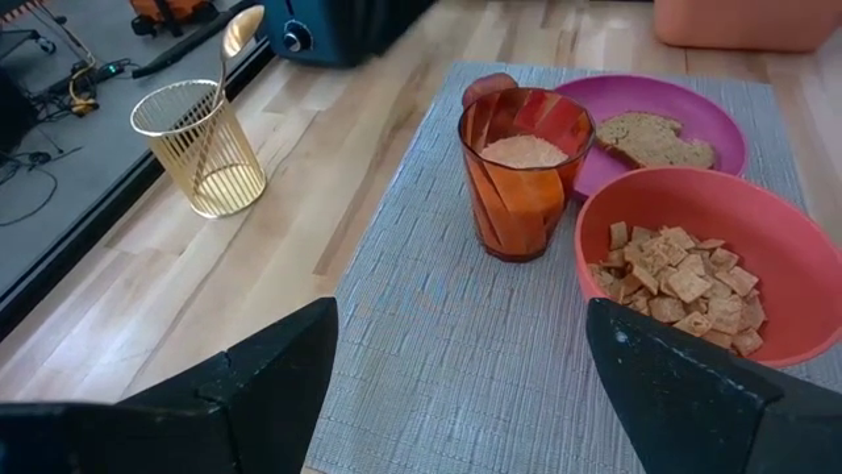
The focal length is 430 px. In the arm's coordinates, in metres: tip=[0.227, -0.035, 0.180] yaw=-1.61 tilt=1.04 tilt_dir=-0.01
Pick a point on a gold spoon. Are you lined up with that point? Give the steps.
Gold spoon: at (242, 26)
Spot straight below the gripper: below the picture
Offset right in the picture: about -0.154 m
Offset up in the picture: about 0.279 m
Picture right, in the arm's axes = (cos(yaw), sin(yaw)) = (cos(-1.61), sin(-1.61)) = (-0.039, -0.999)
Picture up, in the arm's axes = (-sin(yaw), cos(yaw)) = (0.999, -0.039)
Move = offset right * picture right + offset up * picture up = -0.154 * (-0.039, -0.999) + 0.279 * (0.999, -0.039) = (0.285, 0.143) m
Goal = tip + move = (0.227, -0.035) + (0.285, 0.143) = (0.512, 0.108) m
Length of the move = sqrt(0.285^2 + 0.143^2) = 0.319 m
Lined up (within 0.02 m)? 0.319 >= 0.02, so no
